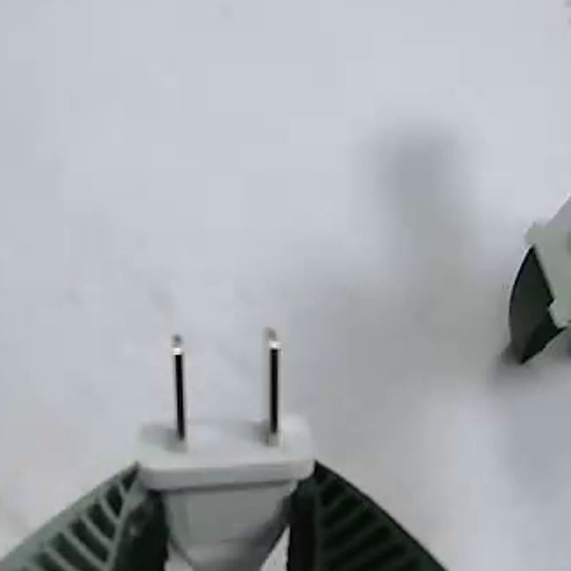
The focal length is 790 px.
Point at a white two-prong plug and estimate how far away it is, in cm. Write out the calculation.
Position in the image: (224, 477)
Edges: (166, 512), (313, 461)
Apparent size = √((313 − 166)² + (512 − 461)²) = 156 px
Actual size ≈ 2.4 cm
Depth = focal length × actual size / apparent size = 790 × 2.4 / 156 = 12.2 cm
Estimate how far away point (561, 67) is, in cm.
40.0
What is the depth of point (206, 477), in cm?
11.7
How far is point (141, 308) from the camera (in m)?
0.335
